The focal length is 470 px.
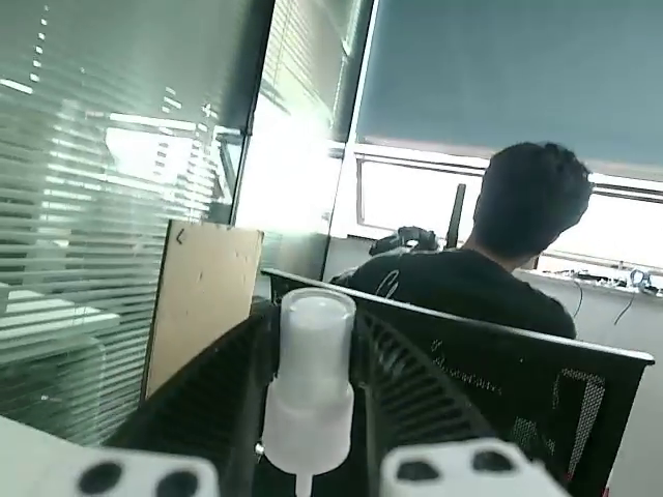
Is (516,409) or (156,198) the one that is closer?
(516,409)

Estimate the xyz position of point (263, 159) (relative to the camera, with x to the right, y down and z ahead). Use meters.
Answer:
(-0.238, -0.273, 1.430)

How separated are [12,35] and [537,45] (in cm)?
167.7

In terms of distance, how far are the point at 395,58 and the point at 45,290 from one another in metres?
1.547

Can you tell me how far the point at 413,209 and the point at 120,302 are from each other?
4.061 feet

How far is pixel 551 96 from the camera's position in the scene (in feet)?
5.725

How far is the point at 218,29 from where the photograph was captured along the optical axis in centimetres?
114.7

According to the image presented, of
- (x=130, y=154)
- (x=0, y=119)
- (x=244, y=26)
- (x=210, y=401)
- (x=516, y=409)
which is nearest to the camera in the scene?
(x=210, y=401)

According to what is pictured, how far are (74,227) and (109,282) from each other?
151mm

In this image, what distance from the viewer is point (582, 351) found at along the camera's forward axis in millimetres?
486

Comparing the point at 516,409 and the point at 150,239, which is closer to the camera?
the point at 516,409

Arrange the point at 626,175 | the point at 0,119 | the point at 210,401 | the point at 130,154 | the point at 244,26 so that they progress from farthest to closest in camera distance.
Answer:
1. the point at 626,175
2. the point at 244,26
3. the point at 130,154
4. the point at 0,119
5. the point at 210,401

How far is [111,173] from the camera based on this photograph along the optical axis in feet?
3.155

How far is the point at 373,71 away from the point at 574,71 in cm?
75.8

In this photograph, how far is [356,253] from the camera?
6.579ft

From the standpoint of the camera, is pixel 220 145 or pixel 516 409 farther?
pixel 220 145

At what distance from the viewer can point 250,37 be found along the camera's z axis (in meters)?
1.256

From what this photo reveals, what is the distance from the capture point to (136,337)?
3.612 ft

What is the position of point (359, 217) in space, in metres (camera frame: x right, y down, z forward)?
(0.080, -0.133, 1.999)

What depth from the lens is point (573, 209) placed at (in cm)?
87.9

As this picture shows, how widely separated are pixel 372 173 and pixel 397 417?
1942 mm

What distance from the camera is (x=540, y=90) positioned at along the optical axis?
175.7 centimetres

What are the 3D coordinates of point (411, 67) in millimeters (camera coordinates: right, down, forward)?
(284, -731, 1890)
